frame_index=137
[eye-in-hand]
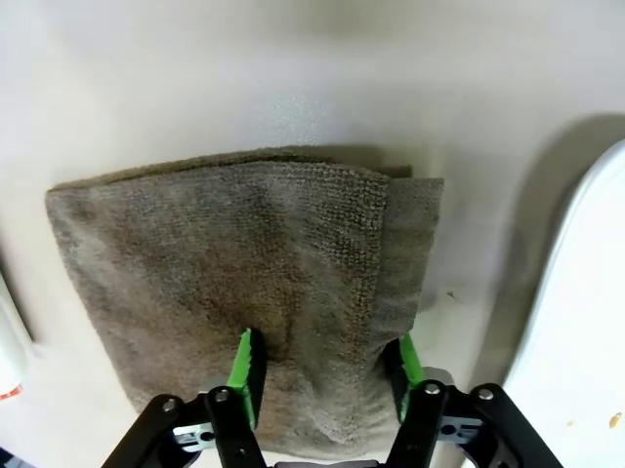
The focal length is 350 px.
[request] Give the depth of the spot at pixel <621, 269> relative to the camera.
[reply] Somewhere near 5.0 inches.
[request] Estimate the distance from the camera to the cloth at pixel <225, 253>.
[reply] 5.1 inches or so.
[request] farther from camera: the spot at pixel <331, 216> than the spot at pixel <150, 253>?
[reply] No.
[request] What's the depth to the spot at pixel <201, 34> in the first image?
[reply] I'd say 4.1 inches.
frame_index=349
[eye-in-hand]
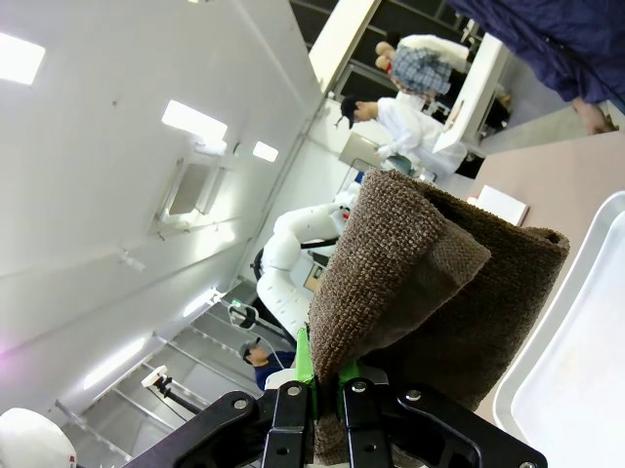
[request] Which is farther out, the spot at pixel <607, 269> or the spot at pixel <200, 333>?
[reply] The spot at pixel <200, 333> is the farther one.
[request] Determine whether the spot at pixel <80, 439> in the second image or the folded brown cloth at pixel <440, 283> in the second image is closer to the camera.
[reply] The folded brown cloth at pixel <440, 283> in the second image sits closer.
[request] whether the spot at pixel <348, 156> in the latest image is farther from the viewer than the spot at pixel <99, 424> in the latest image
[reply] Yes.
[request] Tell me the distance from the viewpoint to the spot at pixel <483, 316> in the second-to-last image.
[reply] Somewhere near 5.8 inches.
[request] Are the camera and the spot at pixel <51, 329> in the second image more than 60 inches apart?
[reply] Yes.
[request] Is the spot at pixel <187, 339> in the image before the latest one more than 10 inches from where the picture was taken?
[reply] No.
